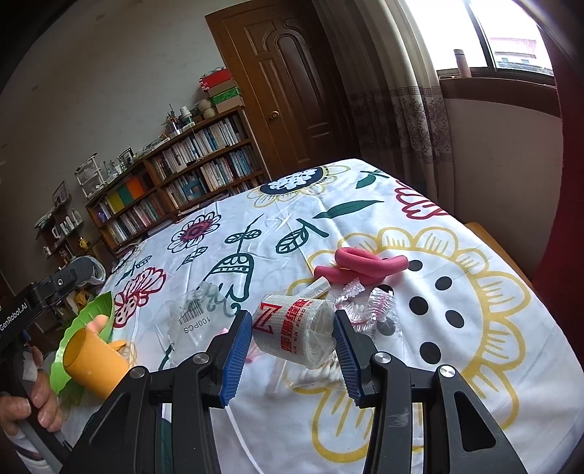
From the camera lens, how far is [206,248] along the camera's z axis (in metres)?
0.385

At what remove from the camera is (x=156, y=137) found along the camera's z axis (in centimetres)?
136.3

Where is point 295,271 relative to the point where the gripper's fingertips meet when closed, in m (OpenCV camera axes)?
(0.001, -0.019, 0.136)

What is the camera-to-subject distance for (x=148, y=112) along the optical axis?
1243 millimetres

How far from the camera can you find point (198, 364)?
0.238 ft

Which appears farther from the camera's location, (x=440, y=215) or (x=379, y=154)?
(x=379, y=154)

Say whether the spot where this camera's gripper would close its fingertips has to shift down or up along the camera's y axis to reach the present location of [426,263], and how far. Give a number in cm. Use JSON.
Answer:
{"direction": "up", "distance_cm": 3.0}

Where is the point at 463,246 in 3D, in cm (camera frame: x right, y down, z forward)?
(19.2, -1.2, 20.2)

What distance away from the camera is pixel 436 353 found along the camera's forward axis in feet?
0.448

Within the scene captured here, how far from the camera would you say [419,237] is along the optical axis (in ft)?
0.785

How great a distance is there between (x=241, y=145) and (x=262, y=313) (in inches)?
61.45

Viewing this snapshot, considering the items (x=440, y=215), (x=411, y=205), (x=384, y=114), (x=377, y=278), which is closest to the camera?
(x=377, y=278)

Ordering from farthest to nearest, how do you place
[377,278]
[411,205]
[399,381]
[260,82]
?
[260,82] → [411,205] → [377,278] → [399,381]

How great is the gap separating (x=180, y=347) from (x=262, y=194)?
0.381 m

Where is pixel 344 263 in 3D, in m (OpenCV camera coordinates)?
(0.051, 0.007, 0.225)

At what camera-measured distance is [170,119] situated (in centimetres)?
128.1

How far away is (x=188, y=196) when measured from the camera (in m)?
1.573

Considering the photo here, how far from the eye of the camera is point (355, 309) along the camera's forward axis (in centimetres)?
17.9

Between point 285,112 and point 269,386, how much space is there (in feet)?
5.985

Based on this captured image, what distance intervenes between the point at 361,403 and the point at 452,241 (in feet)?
0.755

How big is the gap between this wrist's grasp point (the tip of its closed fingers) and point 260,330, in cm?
2.2

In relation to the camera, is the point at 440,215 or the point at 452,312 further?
the point at 440,215

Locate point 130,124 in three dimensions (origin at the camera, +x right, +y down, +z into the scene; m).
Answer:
(-1.352, -1.093, 1.248)

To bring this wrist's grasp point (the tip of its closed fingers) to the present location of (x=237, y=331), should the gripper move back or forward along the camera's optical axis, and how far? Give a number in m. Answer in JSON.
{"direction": "back", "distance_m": 0.030}

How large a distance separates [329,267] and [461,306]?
150 mm

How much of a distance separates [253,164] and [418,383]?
5.513 ft

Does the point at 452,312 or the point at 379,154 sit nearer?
the point at 452,312
